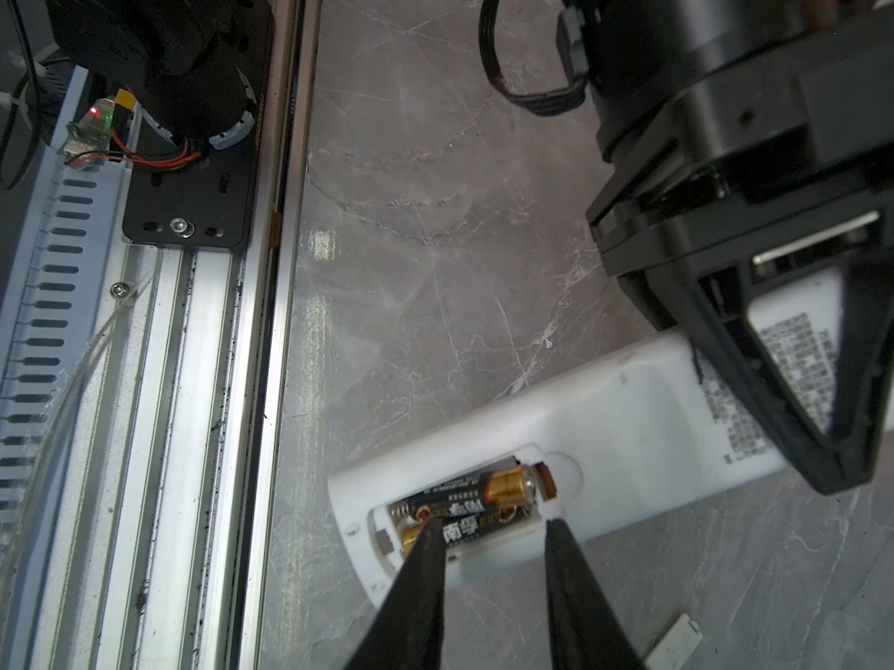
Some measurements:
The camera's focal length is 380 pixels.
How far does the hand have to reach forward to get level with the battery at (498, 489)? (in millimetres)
around 19 mm
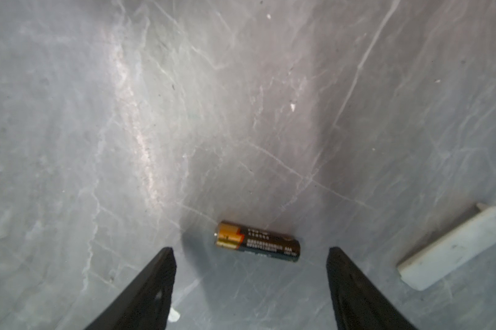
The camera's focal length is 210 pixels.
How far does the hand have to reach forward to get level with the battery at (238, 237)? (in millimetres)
around 7 mm
